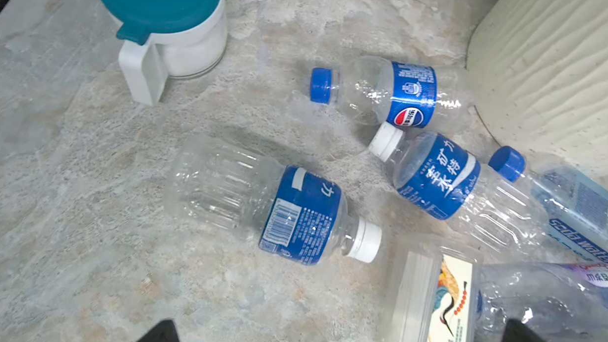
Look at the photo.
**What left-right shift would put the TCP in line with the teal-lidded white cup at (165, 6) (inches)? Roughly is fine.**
5in left

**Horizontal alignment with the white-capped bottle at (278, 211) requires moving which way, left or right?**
left

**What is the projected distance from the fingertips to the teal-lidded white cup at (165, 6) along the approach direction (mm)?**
approximately 196mm

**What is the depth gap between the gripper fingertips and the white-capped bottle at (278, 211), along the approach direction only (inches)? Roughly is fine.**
approximately 5in

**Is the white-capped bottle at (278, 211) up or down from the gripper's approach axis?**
down

